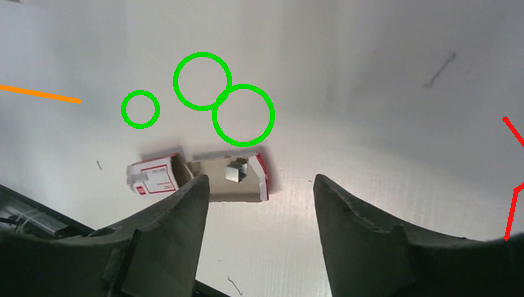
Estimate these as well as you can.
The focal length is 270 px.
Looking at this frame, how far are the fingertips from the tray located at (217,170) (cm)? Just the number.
9.3
